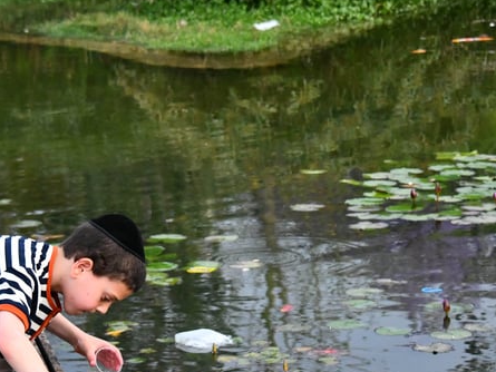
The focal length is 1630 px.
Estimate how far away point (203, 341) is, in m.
6.043
